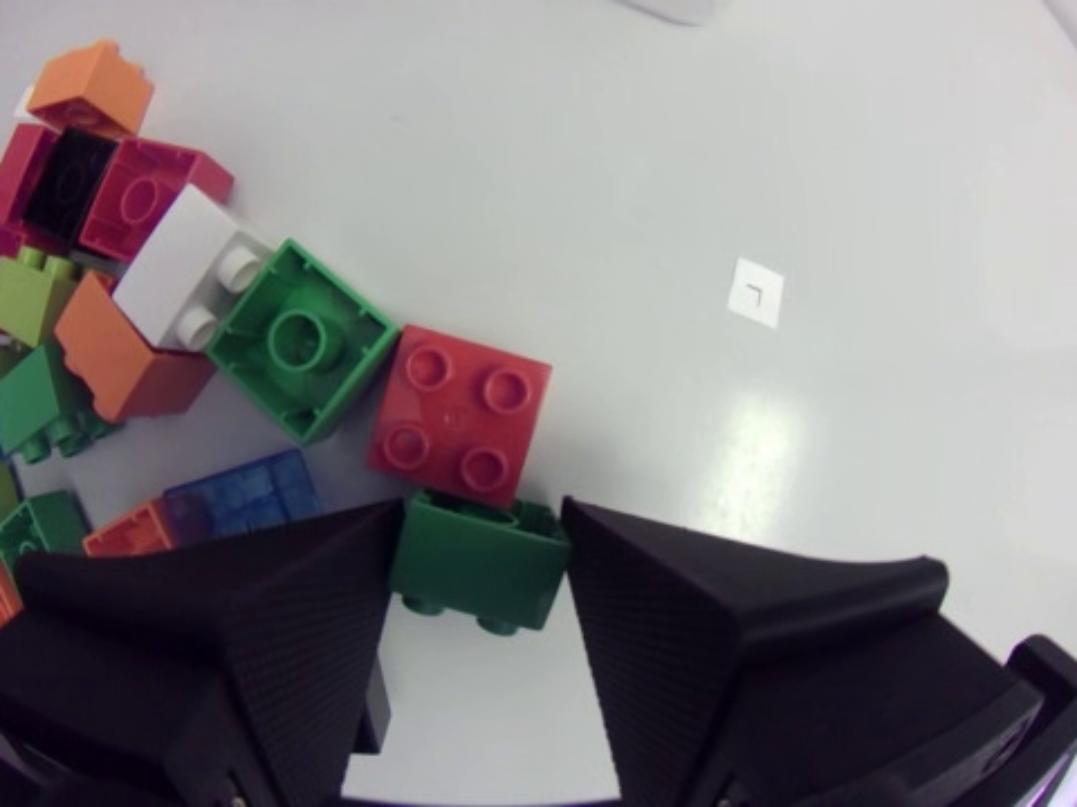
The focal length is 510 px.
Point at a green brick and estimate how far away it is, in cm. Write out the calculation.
Position in the image: (476, 561)
Opposite edges: (399, 541), (561, 578)
Size in the image = sqrt((561 - 399)**2 + (578 - 541)**2) = 166 px
True size ~ 3.9 cm
Depth = focal length * true size / size in the image = 510 * 3.9 / 166 = 12.0 cm
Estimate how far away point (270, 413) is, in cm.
9.8
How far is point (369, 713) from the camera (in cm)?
10.1
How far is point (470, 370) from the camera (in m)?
0.102
